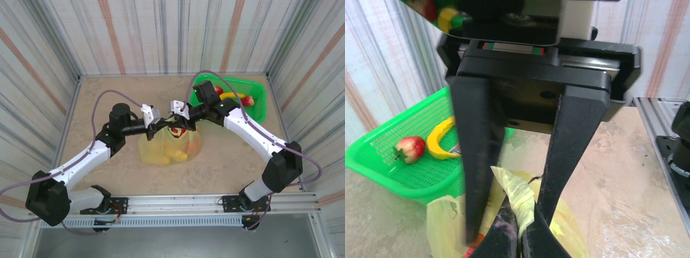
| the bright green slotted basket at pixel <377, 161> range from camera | 45.5 cm |
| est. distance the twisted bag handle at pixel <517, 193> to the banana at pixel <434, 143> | 47.1 cm |
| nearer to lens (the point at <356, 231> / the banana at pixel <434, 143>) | The point at <356, 231> |
